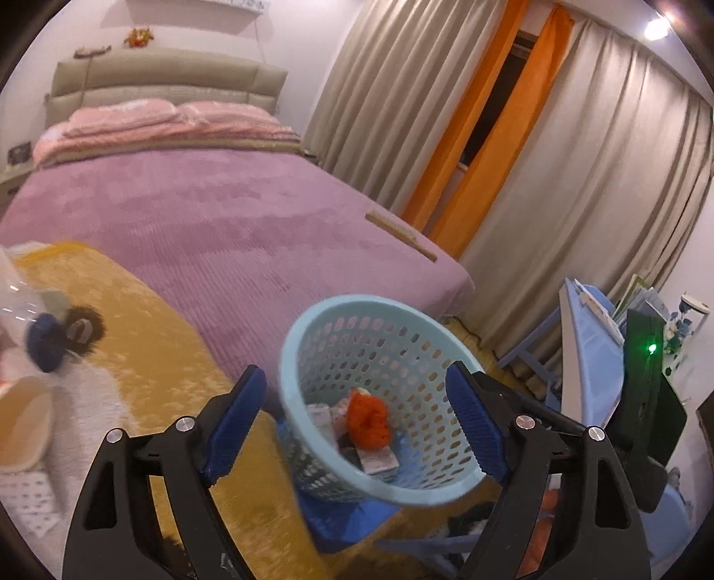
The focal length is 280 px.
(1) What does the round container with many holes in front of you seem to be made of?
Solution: It seems to be made of plastic.
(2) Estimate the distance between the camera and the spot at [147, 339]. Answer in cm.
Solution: Its depth is about 16.2 cm.
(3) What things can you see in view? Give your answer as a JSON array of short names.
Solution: ["bed", "pillows", "headboard", "curtains", "basket", "orange item in the basket", "small boxes", "yellowish tabletop", "blue desk", "gripper fingers"]
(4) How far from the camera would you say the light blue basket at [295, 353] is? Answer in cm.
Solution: Estimated at 24.5 cm.
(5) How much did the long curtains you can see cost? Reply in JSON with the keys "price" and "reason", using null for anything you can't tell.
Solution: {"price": null, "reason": "A photo can't show what the curtains cost."}
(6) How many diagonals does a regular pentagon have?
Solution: A regular pentagon has five diagonals.
